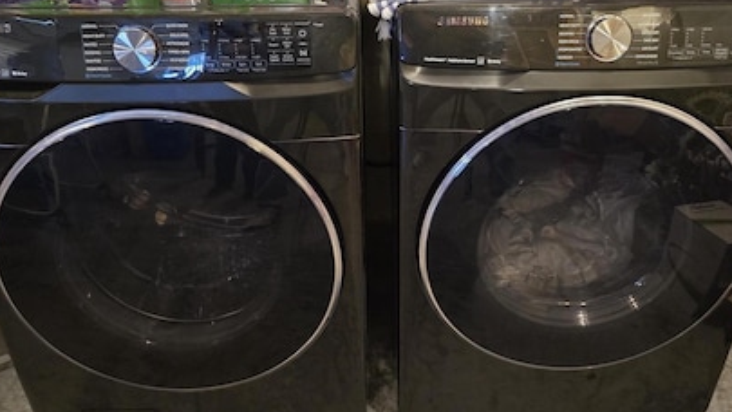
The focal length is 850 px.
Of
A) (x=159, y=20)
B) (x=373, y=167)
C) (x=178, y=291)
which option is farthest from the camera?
(x=373, y=167)

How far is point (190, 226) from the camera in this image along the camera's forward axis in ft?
4.40

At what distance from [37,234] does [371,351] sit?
2.60 ft

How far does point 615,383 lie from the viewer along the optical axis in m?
1.58

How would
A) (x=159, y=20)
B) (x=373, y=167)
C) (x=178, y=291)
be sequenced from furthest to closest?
(x=373, y=167) → (x=178, y=291) → (x=159, y=20)

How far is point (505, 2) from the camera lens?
3.97 ft

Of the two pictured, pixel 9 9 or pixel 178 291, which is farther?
pixel 178 291

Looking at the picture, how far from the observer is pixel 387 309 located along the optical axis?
195 centimetres

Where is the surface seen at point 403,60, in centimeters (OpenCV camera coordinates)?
(6, -21, 124)

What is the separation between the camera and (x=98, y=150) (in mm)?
1242

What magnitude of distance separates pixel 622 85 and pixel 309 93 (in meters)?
0.45

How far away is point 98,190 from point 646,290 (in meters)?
0.91

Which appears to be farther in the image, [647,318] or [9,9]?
[647,318]

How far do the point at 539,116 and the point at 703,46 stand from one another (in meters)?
0.25

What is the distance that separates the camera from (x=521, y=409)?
5.32ft

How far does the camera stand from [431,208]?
1.33 meters

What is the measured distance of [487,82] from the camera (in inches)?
48.5

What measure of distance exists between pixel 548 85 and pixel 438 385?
64 cm

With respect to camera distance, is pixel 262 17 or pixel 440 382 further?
pixel 440 382

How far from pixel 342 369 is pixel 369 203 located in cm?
67

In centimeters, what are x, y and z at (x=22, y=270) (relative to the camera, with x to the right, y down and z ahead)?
(-55, 10, 137)

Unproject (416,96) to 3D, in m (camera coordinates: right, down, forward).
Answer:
(0.07, -0.16, 1.24)

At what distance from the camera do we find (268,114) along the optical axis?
122 cm
